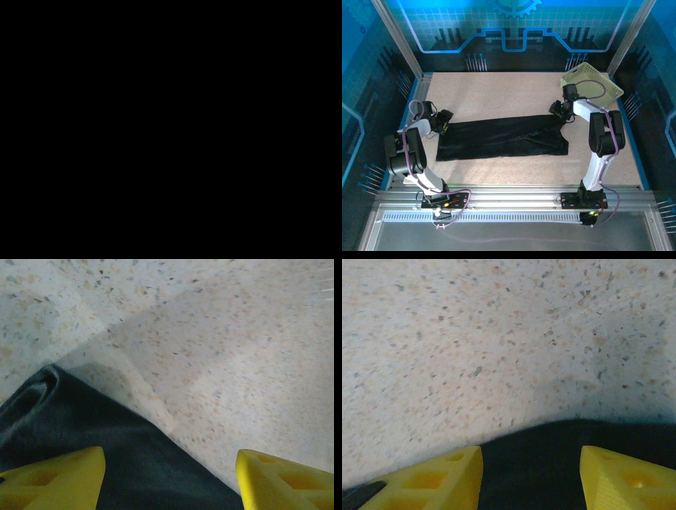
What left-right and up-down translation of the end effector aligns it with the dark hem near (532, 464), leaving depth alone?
Right: 0.0 inches / down: 0.8 inches.
